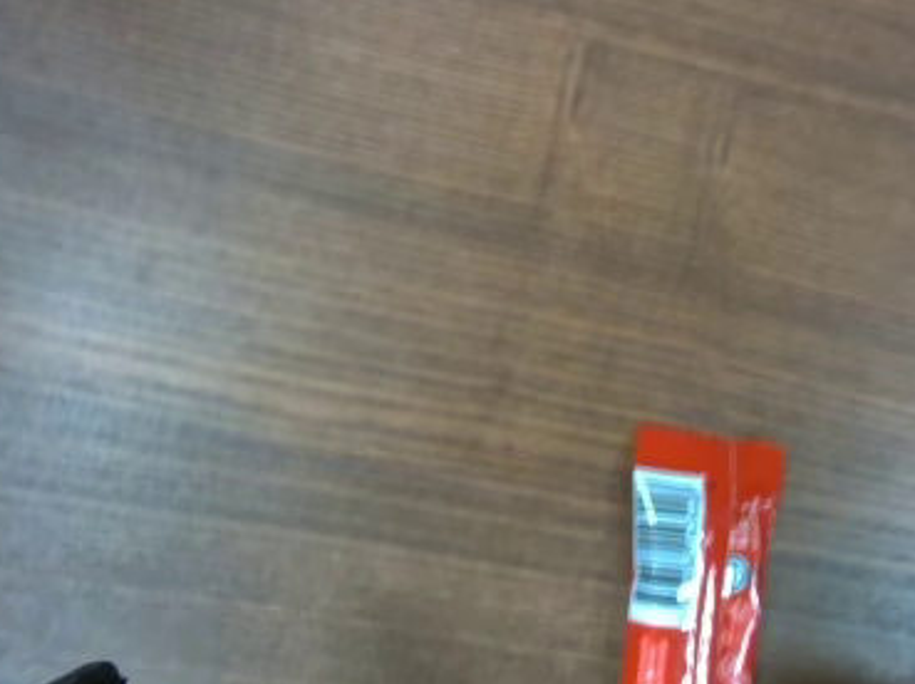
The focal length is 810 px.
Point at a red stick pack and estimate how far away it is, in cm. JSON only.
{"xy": [705, 479], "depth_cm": 17.7}
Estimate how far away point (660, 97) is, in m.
0.180
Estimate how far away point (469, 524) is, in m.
0.173
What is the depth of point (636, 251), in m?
0.179
